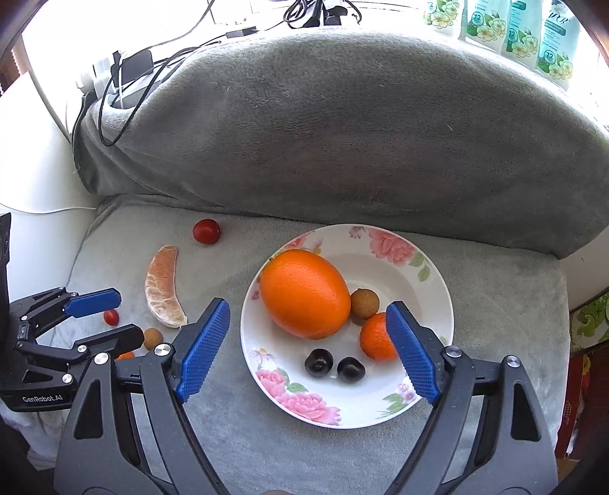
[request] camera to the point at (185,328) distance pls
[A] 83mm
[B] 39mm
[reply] [A]
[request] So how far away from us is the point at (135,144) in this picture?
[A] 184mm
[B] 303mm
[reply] [A]
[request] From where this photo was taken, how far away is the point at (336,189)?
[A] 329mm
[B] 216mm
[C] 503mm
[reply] [B]
